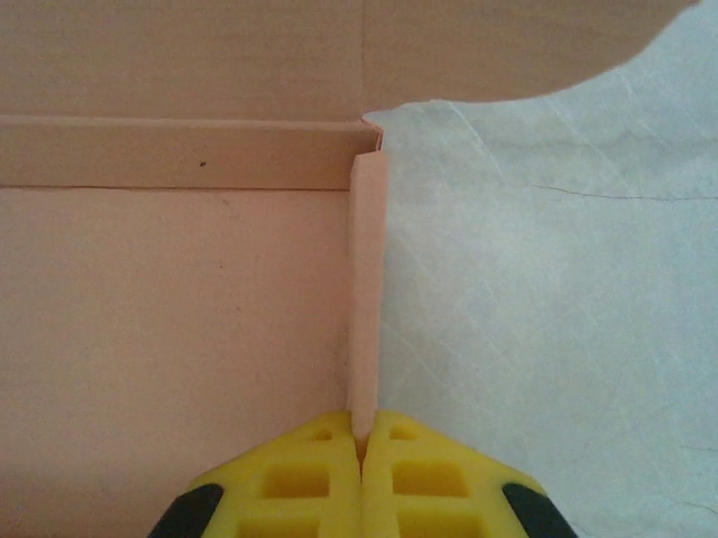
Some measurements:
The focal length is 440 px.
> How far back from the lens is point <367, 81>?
0.123 m
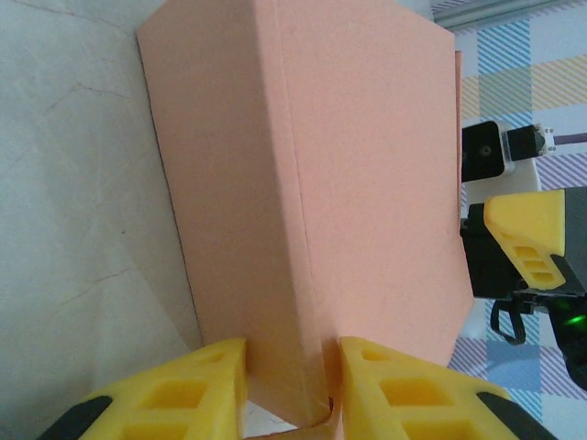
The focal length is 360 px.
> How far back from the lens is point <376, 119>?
0.109 m
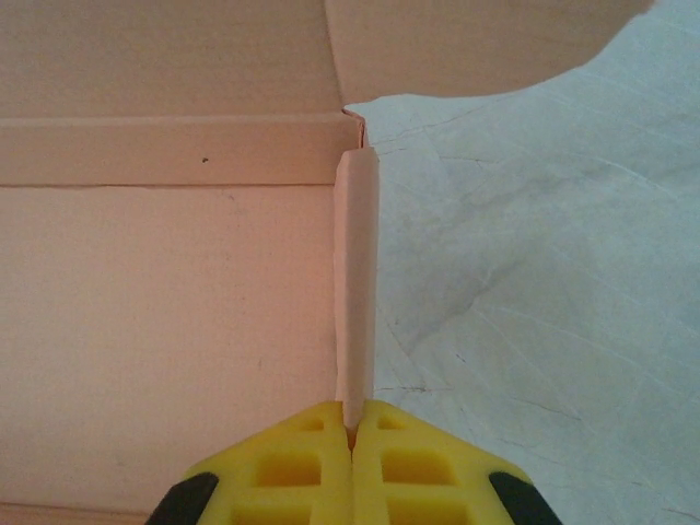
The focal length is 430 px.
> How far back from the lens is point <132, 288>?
0.129 m
